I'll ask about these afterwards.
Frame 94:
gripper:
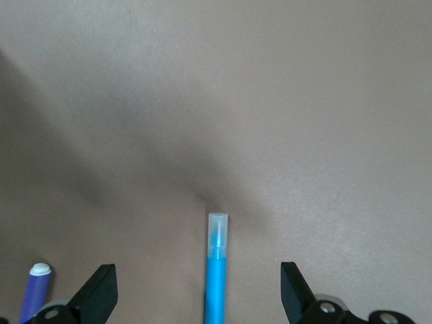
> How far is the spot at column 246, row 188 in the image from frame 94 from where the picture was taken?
Approx. 22.8 cm
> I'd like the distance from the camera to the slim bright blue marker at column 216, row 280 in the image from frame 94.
Approx. 21.9 cm
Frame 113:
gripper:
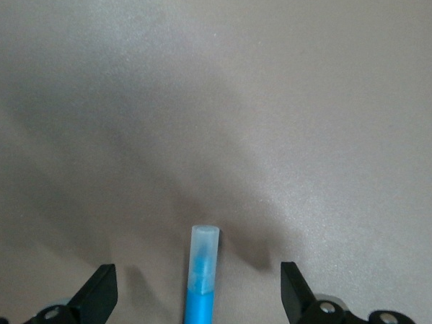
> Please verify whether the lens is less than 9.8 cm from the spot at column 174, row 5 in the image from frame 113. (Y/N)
N
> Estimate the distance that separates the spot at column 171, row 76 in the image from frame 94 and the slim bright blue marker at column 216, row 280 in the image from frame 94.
Approx. 16.9 cm
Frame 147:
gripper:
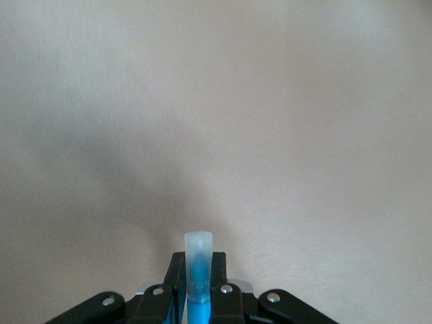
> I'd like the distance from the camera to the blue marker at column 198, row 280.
Approx. 14.6 cm
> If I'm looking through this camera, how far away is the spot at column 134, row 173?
Approx. 21.9 cm
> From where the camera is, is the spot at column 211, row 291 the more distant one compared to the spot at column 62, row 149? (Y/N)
N
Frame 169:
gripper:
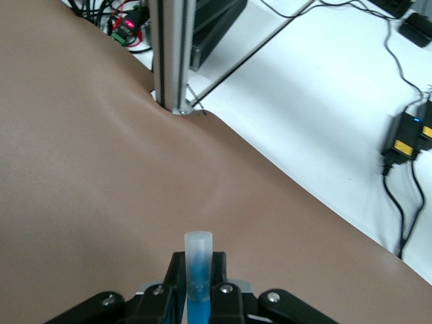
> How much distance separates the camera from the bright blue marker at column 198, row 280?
Approx. 14.7 cm
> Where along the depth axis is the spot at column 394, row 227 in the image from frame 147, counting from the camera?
Approx. 22.4 cm
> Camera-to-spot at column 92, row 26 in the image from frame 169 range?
Approx. 55.3 cm
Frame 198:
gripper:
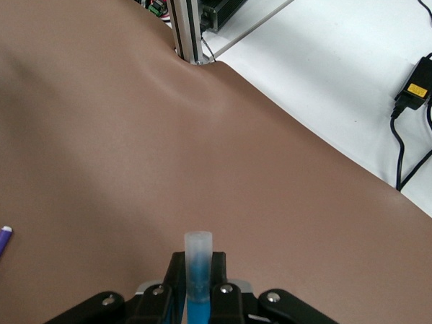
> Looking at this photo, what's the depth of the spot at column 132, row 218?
Approx. 45.2 cm
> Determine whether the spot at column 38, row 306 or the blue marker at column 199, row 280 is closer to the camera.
The blue marker at column 199, row 280
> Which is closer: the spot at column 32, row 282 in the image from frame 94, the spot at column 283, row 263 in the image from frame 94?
The spot at column 283, row 263 in the image from frame 94
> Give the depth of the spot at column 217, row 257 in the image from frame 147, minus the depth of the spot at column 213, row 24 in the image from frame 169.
-39.1 cm
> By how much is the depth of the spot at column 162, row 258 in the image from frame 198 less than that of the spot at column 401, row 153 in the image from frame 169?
9.2 cm
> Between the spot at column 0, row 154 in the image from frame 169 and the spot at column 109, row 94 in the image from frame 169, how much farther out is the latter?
Approx. 7.2 cm
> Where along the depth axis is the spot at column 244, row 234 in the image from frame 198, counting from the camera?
Approx. 43.4 cm
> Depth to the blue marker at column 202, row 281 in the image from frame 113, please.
Approx. 15.2 cm
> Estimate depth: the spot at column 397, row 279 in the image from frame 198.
Approx. 39.6 cm
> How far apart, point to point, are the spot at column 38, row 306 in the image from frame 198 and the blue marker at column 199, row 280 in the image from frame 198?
Approx. 38.6 cm
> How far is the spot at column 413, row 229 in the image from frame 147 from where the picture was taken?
Approx. 22.5 cm
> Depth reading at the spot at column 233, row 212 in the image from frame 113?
Approx. 16.1 cm
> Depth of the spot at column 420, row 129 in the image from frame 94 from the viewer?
Approx. 22.0 cm
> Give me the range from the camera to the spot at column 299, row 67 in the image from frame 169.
Approx. 61.4 cm
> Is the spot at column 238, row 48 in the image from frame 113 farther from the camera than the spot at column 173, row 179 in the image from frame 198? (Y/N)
N
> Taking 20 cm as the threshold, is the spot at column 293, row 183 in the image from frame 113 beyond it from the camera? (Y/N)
N
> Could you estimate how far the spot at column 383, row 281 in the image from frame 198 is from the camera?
Approx. 39.6 cm
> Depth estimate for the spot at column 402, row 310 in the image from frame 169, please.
Approx. 41.3 cm
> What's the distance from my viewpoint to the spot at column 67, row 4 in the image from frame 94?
Approx. 23.6 cm
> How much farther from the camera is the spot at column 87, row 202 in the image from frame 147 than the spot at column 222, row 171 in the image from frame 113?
5.4 cm
